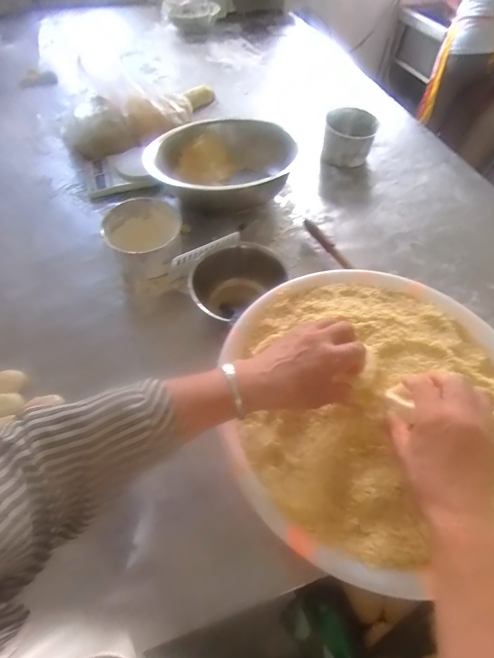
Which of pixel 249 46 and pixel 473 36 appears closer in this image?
pixel 249 46

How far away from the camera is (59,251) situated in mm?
741

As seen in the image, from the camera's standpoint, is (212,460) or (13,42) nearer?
(212,460)

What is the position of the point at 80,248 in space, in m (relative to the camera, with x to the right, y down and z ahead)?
(-0.364, -0.177, 0.742)

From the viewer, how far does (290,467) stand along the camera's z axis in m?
0.397

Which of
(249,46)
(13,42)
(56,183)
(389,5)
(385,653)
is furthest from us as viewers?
(389,5)

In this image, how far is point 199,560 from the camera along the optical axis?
45.5 centimetres

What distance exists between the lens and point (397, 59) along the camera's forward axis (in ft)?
6.902

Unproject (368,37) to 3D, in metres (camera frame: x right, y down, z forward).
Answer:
(0.731, -1.756, 2.028)

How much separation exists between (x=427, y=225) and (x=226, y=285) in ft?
1.672

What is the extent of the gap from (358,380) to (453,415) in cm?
12.4

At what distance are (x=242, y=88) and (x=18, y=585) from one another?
1577 mm

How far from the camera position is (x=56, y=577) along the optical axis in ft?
1.377

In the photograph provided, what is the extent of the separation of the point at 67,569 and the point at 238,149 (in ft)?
2.932

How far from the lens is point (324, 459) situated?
390 mm

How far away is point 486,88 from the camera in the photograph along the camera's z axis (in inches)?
72.54

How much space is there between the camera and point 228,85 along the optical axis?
1.296 meters

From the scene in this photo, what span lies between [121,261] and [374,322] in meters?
0.509

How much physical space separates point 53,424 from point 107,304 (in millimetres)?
401

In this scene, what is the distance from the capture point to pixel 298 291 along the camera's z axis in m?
0.530

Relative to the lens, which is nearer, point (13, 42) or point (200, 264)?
point (200, 264)

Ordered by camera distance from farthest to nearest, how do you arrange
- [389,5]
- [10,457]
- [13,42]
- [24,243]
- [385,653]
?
[389,5] → [13,42] → [24,243] → [385,653] → [10,457]

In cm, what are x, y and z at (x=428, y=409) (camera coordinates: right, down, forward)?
(17.4, 7.7, 32.5)
